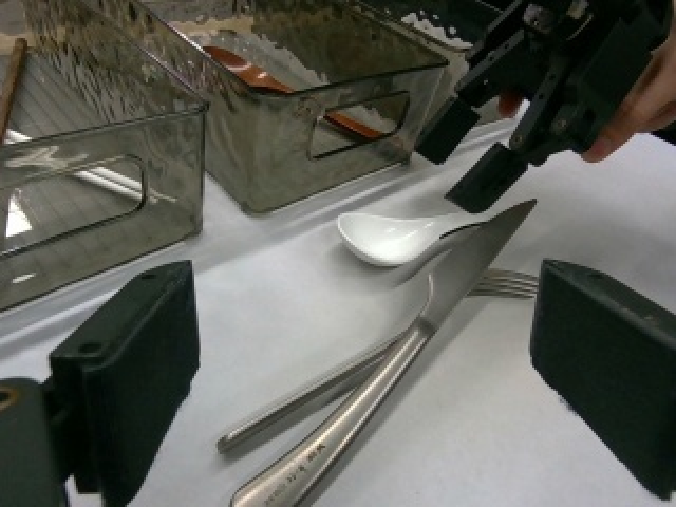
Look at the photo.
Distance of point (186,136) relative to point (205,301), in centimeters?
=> 7.7 centimeters.
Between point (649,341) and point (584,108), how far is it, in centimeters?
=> 17.6 centimeters.
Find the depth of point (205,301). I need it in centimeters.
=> 22.0 centimeters.
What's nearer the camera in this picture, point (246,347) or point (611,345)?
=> Point (611,345).
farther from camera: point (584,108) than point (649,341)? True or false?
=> True.
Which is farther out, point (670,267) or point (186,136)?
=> Point (670,267).
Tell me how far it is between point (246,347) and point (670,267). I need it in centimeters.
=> 30.1 centimeters.
